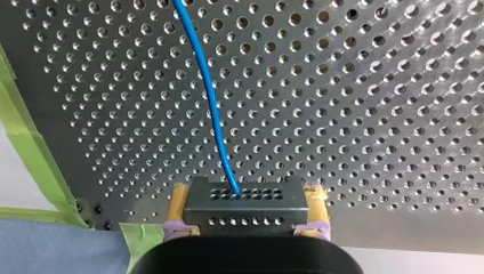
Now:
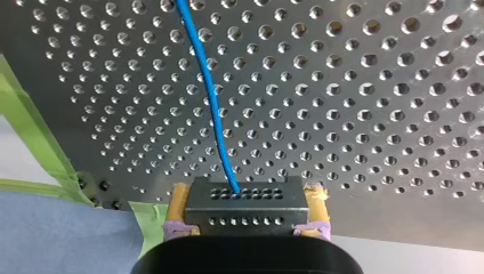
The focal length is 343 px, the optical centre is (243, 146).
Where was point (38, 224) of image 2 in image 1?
[32, 248]
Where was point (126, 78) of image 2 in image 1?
[124, 122]
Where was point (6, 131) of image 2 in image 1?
[15, 165]
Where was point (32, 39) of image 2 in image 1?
[50, 94]
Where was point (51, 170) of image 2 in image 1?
[52, 197]
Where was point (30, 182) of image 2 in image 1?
[29, 208]
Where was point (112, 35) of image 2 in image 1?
[115, 93]
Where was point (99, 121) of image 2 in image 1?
[99, 156]
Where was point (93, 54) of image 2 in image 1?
[98, 105]
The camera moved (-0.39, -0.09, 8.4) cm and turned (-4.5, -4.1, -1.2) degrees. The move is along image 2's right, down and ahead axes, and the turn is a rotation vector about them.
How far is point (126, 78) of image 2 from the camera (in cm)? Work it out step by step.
Match in image 1: (124, 122)
Lens distortion: small
Without the rotation = (124, 122) rotated by (4.5, 4.1, 1.2) degrees = (151, 93)
Disparity in x = 151 - 126 = 25 px
Pixels from centre = 151 - 243 = -92 px
Depth = (focal length * move right - pixels from centre * move ahead) / disparity = (343 * (-0.39) - (-92) * 8.4) / 25 = (-133.77 - (-772.8)) / 25 = 639.03 / 25 = 25.6 cm
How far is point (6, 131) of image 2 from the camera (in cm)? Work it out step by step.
Match in image 1: (15, 165)
Lens distortion: small
Without the rotation = (15, 165) rotated by (4.5, 4.1, 1.2) degrees = (49, 133)
Disparity in x = 49 - 6 = 43 px
Pixels from centre = 49 - 243 = -194 px
Depth = (focal length * move right - pixels from centre * move ahead) / disparity = (343 * (-0.39) - (-194) * 8.4) / 43 = (-133.77 - (-1629.6)) / 43 = 1495.83 / 43 = 34.8 cm
